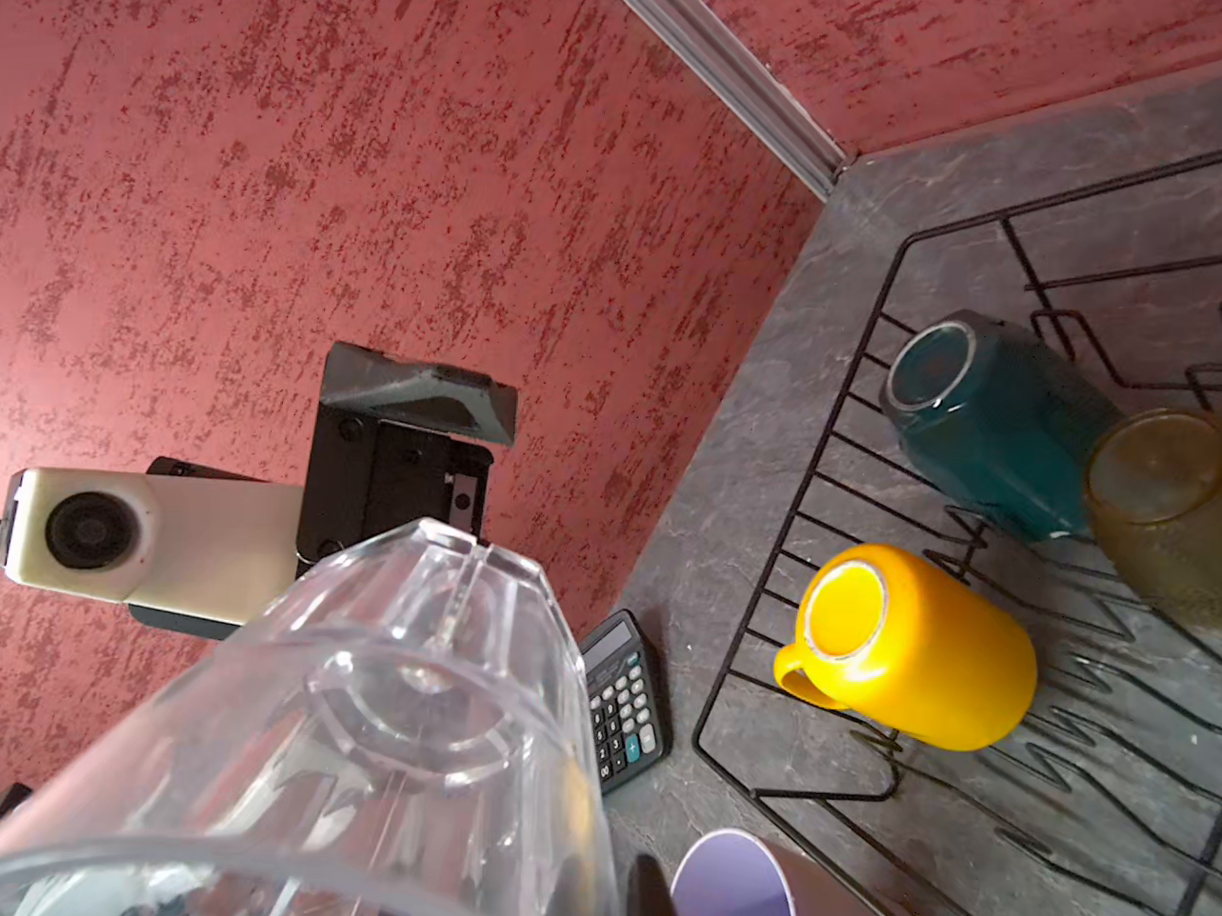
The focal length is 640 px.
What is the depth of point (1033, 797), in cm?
33.7
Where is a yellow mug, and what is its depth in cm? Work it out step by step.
Pixel: (904, 649)
Edges: (883, 723), (950, 576)
Size in the image = √((950 − 883)² + (723 − 576)²) = 162 px
Real size ≈ 7.4 cm
Depth = focal length × real size ÷ size in the image = 640 × 7.4 ÷ 162 = 29.2 cm
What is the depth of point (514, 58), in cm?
61.1
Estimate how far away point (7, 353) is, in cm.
54.4
